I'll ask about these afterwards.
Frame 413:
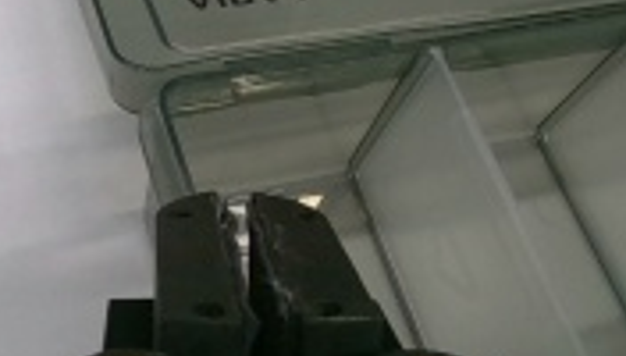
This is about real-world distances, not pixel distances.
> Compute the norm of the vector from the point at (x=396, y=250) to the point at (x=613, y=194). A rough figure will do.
5 cm.
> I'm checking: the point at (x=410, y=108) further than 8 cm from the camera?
Yes.
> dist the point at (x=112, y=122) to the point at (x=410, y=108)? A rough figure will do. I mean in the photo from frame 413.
6 cm.
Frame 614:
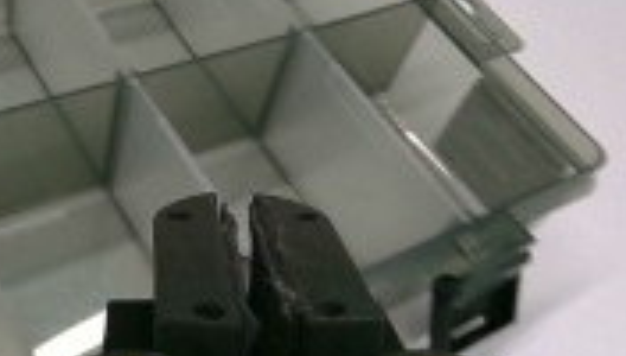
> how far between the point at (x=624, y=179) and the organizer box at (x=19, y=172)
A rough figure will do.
19 cm.
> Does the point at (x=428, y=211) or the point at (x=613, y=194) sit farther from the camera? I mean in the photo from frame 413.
The point at (x=613, y=194).
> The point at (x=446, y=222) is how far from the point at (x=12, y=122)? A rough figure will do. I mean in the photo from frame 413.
9 cm.
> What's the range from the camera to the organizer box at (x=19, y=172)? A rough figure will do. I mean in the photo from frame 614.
17 cm.
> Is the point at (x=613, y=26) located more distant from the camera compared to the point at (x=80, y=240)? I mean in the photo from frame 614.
Yes.
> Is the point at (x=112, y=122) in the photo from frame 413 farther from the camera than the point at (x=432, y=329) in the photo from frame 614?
No.
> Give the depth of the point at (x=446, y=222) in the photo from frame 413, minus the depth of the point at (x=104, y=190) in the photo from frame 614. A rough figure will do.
-5 cm.
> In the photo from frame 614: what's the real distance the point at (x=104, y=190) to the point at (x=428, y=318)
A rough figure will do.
9 cm.
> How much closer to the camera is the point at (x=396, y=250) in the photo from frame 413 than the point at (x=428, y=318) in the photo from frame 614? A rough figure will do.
3 cm.
